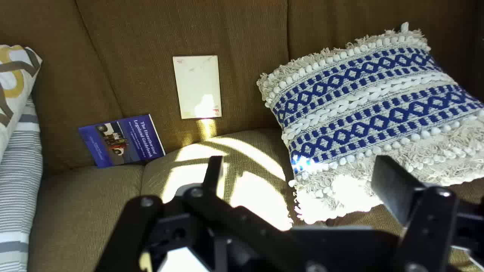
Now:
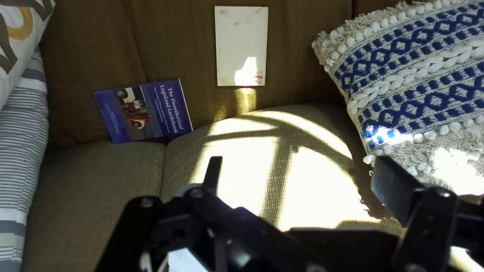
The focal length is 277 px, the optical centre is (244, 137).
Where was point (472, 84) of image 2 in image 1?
[368, 123]
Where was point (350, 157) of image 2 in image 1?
[283, 179]
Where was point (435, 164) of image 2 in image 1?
[335, 188]
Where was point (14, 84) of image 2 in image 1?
[12, 130]
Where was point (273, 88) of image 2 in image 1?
[229, 118]
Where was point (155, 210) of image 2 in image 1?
on the gripper
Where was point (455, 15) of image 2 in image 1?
[362, 63]
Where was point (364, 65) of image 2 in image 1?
[293, 105]
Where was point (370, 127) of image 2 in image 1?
[295, 157]
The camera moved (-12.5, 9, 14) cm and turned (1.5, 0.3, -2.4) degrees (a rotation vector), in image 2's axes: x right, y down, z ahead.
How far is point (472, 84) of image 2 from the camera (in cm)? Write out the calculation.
Same point in image 1: (368, 123)
Lens distortion: small
Corrected for the turn = (368, 123) rotated by (-1.5, -0.3, 2.4) degrees = (366, 135)
Disparity in x = 366 - 472 = -106 px
Pixels from centre = 366 - 244 = 122 px
Depth = (focal length * move right - pixels from centre * move ahead) / disparity = (277 * (-12.5) - 122 * 14) / (-106) = (-3462.5 - 1708) / (-106) = -5170.5 / (-106) = 48.8 cm
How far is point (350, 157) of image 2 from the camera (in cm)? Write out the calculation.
Same point in image 1: (283, 179)
Lens distortion: small
Corrected for the turn = (283, 179) rotated by (-1.5, -0.3, 2.4) degrees = (280, 188)
Disparity in x = 280 - 350 = -70 px
Pixels from centre = 280 - 244 = 36 px
Depth = (focal length * move right - pixels from centre * move ahead) / disparity = (277 * (-12.5) - 36 * 14) / (-70) = (-3462.5 - 504) / (-70) = -3966.5 / (-70) = 56.7 cm
